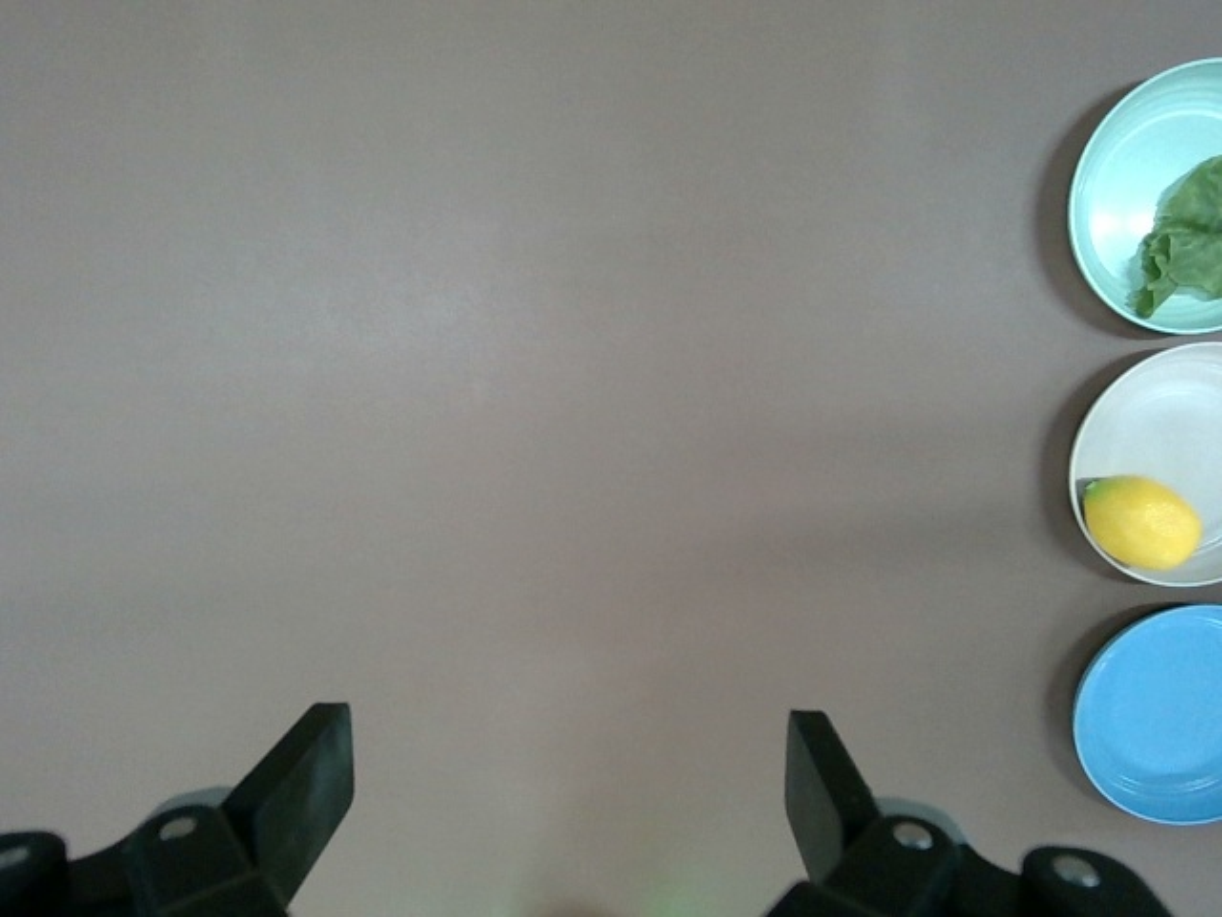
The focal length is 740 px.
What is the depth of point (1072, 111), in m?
0.567
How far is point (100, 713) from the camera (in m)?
0.666
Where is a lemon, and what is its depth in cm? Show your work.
Location: (1138, 520)
Edge pixels: (1133, 563), (1148, 479)
Apparent span = √((1148 − 1133)² + (563 − 479)²) = 85 px
Real span ≈ 6.6 cm
Depth = focal length × real span / apparent span = 740 × 6.6 / 85 = 57.5 cm
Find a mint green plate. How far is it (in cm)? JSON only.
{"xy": [1159, 132], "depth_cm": 56.2}
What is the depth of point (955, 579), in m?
0.626
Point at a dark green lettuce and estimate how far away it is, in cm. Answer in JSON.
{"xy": [1180, 249], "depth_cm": 56.6}
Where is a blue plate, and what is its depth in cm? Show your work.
Location: (1148, 707)
Edge pixels: (1147, 618), (1147, 818)
Apparent span = 818 − 618 = 200 px
Real span ≈ 17.6 cm
Depth = focal length × real span / apparent span = 740 × 17.6 / 200 = 65.1 cm
